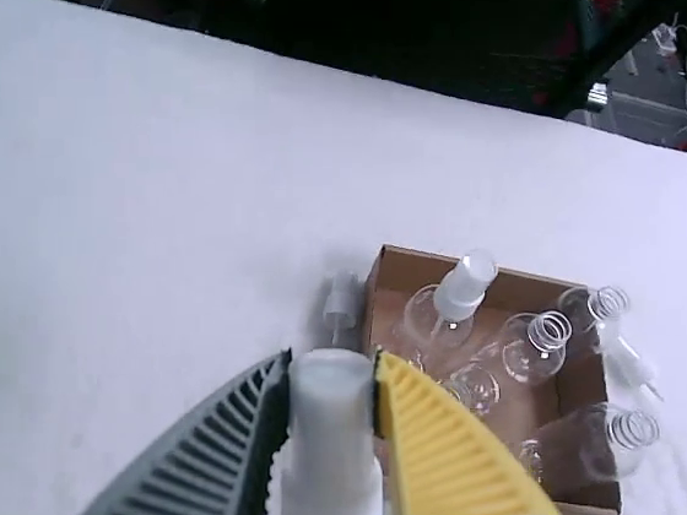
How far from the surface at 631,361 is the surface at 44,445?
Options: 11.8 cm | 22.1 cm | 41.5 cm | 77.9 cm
41.5 cm
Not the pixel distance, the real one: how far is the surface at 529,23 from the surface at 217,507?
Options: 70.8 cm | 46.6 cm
70.8 cm
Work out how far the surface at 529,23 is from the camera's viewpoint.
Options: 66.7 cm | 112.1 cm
66.7 cm
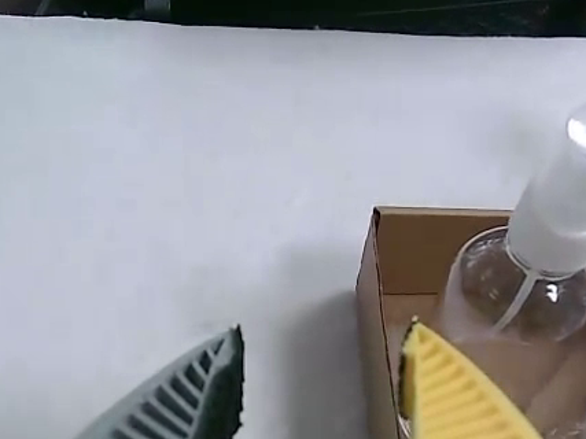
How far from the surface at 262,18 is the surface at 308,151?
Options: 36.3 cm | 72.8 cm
36.3 cm
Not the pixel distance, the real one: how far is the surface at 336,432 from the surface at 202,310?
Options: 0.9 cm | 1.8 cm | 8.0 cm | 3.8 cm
8.0 cm
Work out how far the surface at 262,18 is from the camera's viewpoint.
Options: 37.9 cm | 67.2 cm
67.2 cm
